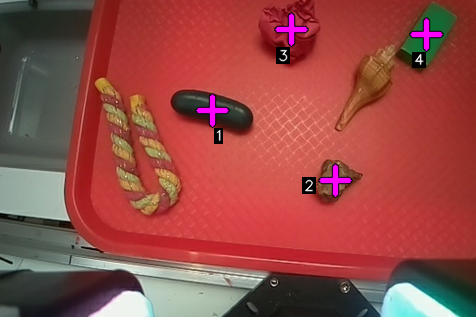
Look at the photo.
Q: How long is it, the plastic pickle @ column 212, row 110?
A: Approximately 7.3 cm.
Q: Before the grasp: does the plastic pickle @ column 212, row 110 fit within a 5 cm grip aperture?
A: yes
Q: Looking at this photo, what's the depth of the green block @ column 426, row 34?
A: Roughly 27.5 cm.
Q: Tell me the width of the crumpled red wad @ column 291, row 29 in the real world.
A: Just about 4.7 cm.
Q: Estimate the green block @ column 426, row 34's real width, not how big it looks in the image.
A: Somewhere near 2.9 cm.
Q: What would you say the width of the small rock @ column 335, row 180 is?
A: Close to 3.4 cm.
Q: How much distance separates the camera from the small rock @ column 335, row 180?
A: The small rock @ column 335, row 180 sits about 24.8 cm away.
